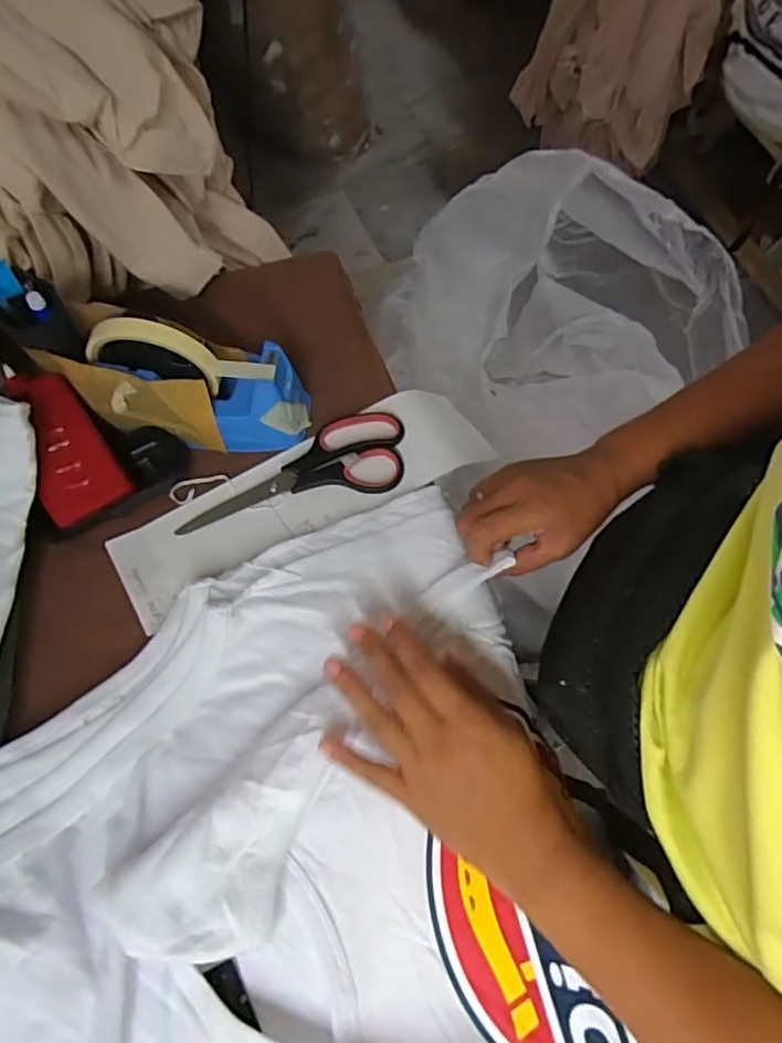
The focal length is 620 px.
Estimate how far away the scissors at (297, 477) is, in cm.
48.1
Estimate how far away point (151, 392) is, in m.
0.42
